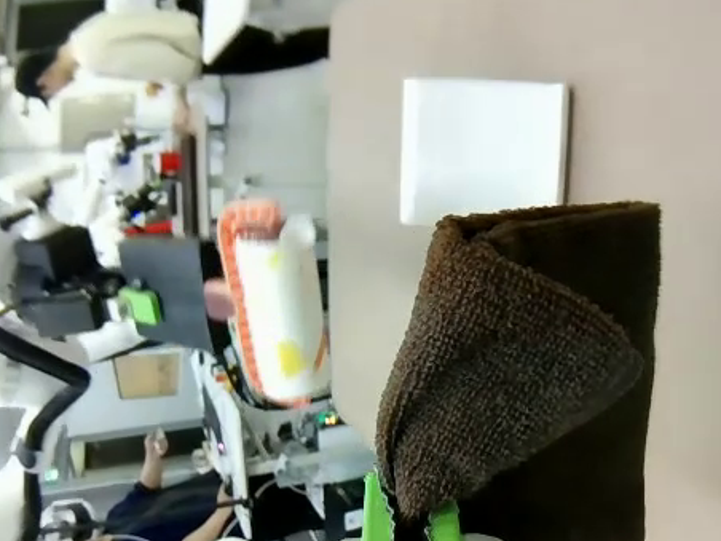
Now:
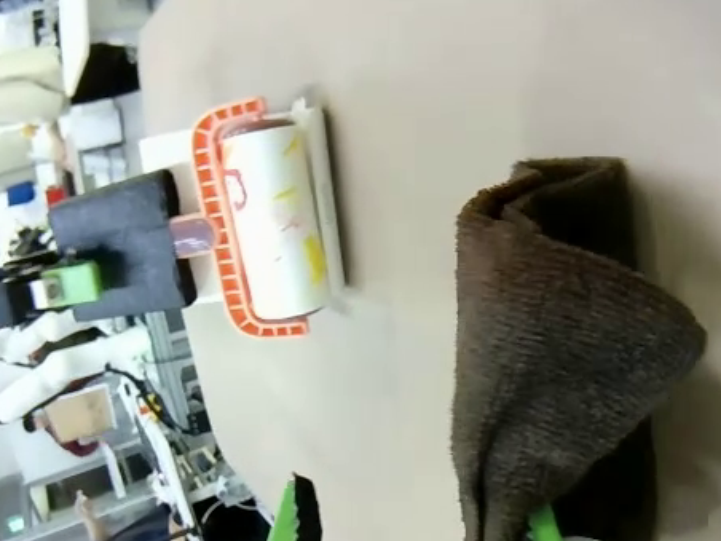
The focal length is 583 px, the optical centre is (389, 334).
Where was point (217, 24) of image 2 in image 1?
[449, 6]
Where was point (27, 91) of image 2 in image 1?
[161, 51]
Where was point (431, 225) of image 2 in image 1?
[659, 183]
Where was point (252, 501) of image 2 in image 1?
[304, 486]
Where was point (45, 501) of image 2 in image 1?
[82, 457]
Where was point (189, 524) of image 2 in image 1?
[241, 495]
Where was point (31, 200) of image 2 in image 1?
[128, 163]
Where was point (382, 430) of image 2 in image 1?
hidden
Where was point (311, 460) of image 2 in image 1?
hidden
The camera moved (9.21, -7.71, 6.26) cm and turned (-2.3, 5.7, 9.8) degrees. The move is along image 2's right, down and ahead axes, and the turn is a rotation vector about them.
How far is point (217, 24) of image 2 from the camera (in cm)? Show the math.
In image 1: (449, 6)
Lens distortion: too large to triangulate
Depth ~ 40.5 cm
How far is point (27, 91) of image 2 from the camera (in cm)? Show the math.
In image 1: (161, 51)
Lens distortion: too large to triangulate
Depth ~ 159.0 cm
